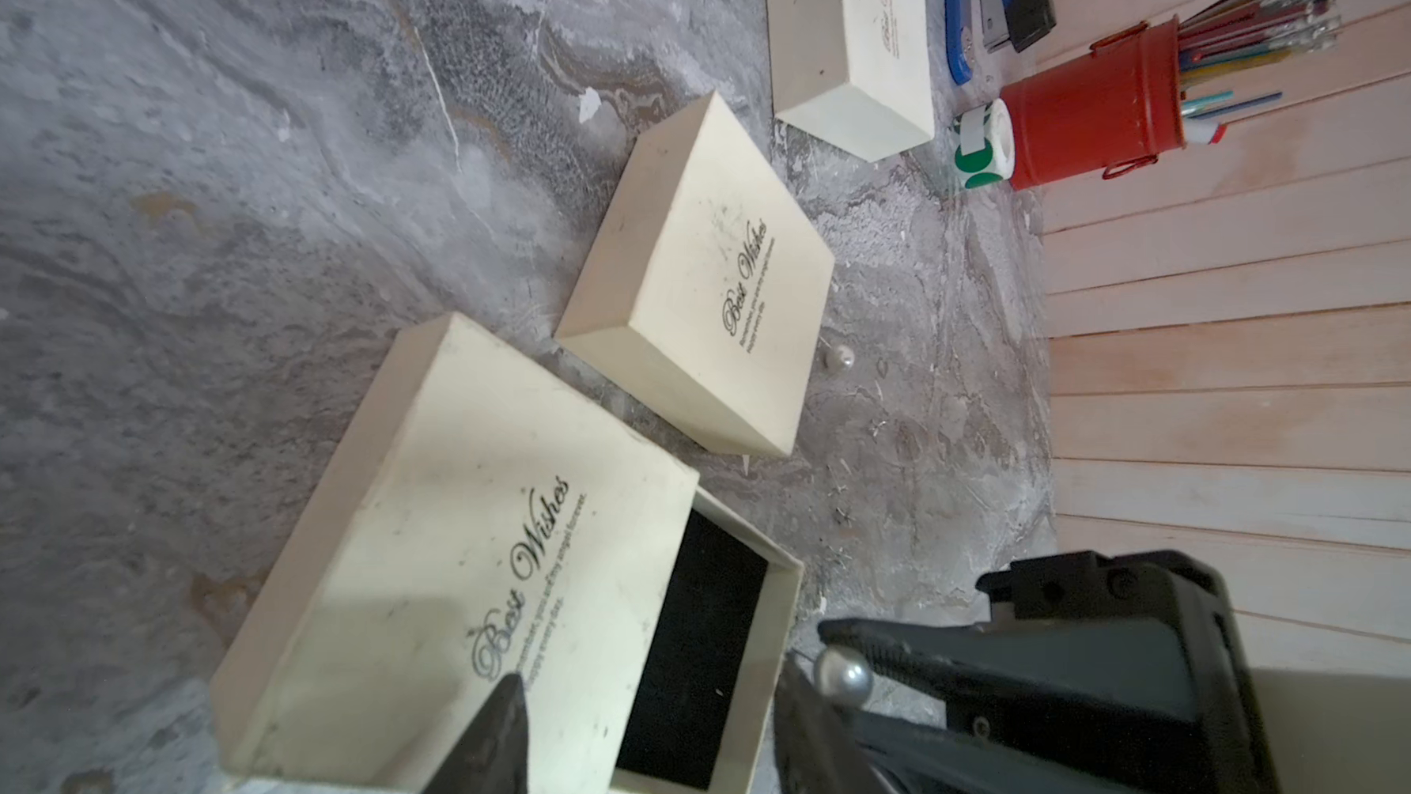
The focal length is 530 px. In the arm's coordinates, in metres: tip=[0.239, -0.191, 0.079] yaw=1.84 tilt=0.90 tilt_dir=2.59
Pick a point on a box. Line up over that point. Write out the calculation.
Box: pixel (694, 312)
Where the gripper would land: (563, 645)
Gap right in the image ≈ 0.039 m
Gap up in the image ≈ 0.074 m
Image right, in the arm's axes = (cos(yaw), sin(yaw)) = (cos(1.84), sin(1.84)) = (-0.266, 0.964)
Image up, in the arm's axes = (-sin(yaw), cos(yaw)) = (-0.964, -0.266)
Move = gap right · image right + gap up · image up = 0.039 · (-0.266, 0.964) + 0.074 · (-0.964, -0.266) = (-0.082, 0.018) m
Goal = tip + move = (0.239, -0.191) + (-0.082, 0.018) = (0.157, -0.173) m
Length of the move = √((-0.082)² + 0.018²) = 0.084 m
Lined up before the move (within 0.02 m)? 0.084 ≥ 0.02, so no
